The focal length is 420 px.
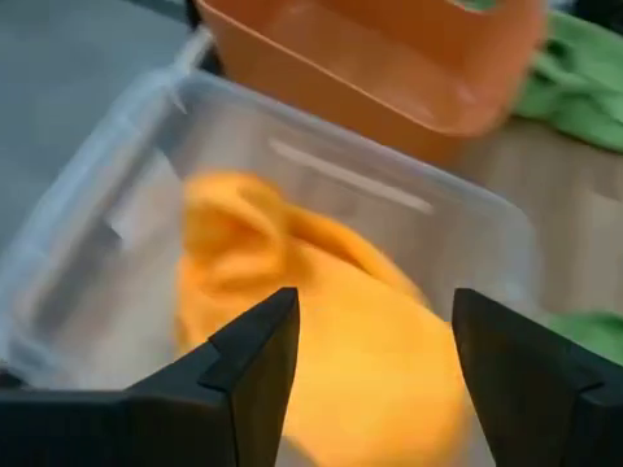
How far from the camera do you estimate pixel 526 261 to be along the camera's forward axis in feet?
0.75

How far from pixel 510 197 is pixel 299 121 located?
25.9 cm

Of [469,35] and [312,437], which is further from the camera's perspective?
[469,35]

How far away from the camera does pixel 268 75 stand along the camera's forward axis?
0.34m

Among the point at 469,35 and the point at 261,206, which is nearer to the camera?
the point at 261,206

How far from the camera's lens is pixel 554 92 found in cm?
41.6

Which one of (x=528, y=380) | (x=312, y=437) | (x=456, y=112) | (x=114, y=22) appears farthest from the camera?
(x=114, y=22)

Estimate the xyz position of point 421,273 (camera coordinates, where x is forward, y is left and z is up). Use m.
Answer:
(0.366, -0.097, -0.035)

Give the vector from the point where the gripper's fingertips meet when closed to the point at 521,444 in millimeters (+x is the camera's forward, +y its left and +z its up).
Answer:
(-37, -19, -18)

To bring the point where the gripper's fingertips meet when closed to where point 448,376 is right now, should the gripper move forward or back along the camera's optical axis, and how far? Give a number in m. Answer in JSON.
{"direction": "forward", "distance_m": 0.093}

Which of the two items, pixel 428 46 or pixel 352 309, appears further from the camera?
pixel 428 46

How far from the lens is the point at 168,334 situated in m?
0.35

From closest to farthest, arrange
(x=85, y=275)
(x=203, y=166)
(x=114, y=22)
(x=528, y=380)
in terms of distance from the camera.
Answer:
(x=528, y=380) → (x=203, y=166) → (x=85, y=275) → (x=114, y=22)

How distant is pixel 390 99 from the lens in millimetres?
438

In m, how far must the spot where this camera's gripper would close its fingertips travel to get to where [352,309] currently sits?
0.13

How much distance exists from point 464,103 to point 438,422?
355 millimetres

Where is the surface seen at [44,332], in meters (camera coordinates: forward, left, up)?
(0.352, 0.214, -0.080)

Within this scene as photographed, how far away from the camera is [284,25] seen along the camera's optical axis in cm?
46.4

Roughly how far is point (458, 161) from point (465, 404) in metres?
0.29

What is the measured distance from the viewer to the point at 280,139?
0.904ft

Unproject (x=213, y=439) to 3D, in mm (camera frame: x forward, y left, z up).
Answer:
(51, 12, -25)

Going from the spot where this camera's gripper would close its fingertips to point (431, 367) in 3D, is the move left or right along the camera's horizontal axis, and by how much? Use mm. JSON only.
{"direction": "right", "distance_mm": 43}

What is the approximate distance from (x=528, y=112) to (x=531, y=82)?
0.03 meters

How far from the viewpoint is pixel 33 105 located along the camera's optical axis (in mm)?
1470

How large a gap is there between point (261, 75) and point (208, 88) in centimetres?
9.9

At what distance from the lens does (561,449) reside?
60mm

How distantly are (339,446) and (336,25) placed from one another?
43.2 cm
